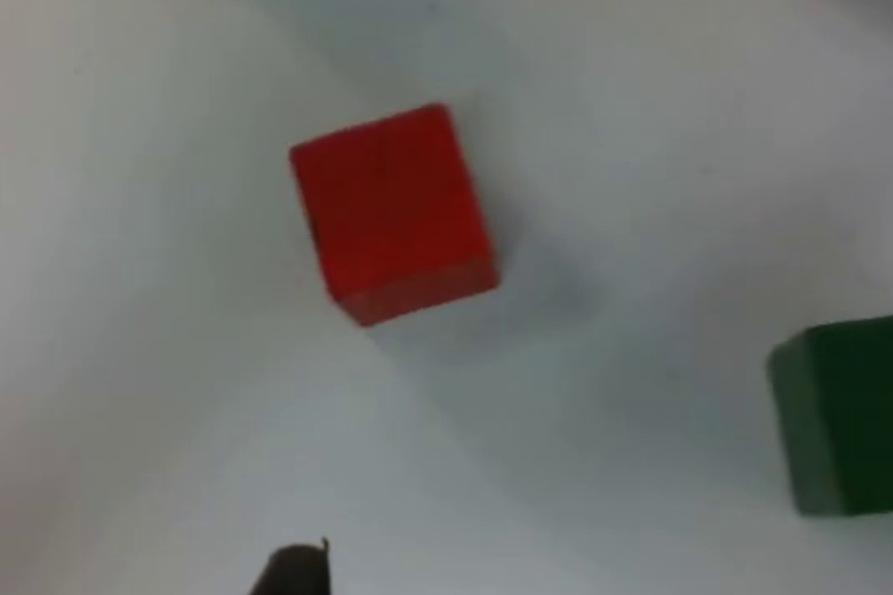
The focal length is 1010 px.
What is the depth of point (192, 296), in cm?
34.3
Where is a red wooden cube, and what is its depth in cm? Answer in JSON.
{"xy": [394, 215], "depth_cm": 28.7}
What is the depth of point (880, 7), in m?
0.326
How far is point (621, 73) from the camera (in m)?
0.335
